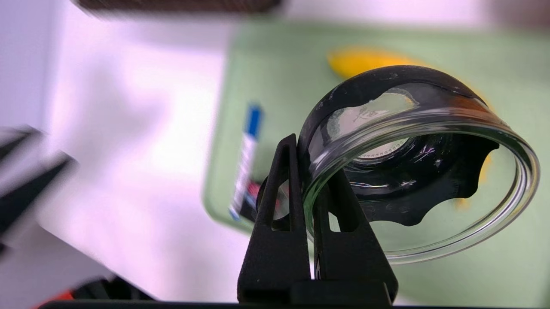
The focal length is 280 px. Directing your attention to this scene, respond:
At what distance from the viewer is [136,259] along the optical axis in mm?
457

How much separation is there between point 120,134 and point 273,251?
1.621 feet

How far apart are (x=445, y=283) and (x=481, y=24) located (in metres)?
0.252

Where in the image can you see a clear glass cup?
[430, 128]

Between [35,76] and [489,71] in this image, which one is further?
[35,76]

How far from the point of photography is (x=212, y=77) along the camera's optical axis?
0.389 metres

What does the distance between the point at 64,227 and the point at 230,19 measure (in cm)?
50.7

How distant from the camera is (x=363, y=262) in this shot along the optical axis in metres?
0.057

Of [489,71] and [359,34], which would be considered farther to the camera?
[359,34]

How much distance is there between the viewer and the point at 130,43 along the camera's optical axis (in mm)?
457

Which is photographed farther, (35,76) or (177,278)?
(35,76)

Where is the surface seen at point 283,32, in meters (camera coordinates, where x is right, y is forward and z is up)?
(0.007, 0.342, 0.152)

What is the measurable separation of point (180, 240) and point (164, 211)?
52 millimetres

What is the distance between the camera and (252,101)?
1.185 ft

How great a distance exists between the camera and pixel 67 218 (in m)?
0.536

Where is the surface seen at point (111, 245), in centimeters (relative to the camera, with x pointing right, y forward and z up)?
(-28.9, 48.3, -15.6)

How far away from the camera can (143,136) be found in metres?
0.447

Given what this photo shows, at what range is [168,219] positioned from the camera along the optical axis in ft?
1.401
